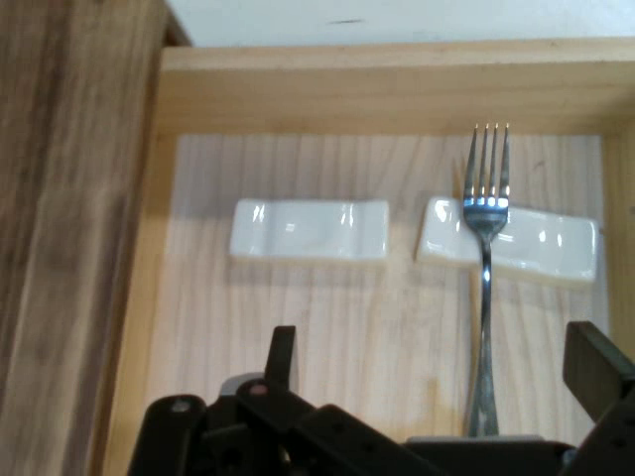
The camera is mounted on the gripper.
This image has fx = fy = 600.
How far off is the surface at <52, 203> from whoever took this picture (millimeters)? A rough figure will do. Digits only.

319

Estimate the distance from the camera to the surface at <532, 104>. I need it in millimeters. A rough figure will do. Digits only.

365

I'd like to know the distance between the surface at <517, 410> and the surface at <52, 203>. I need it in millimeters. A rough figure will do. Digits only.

292

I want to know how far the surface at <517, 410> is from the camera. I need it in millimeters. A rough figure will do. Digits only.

367

